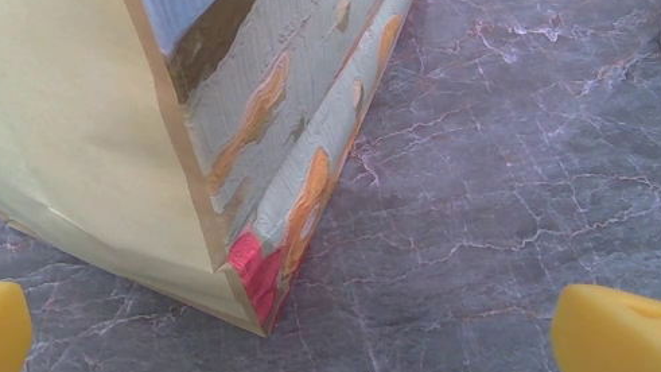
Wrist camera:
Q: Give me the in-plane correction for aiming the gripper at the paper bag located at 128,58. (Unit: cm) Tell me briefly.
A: Just 2.3 centimetres left and 4.6 centimetres up.
